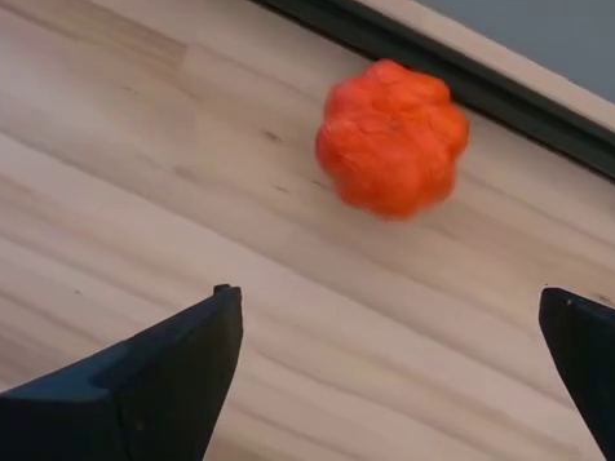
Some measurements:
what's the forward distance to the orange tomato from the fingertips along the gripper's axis 0.101 metres
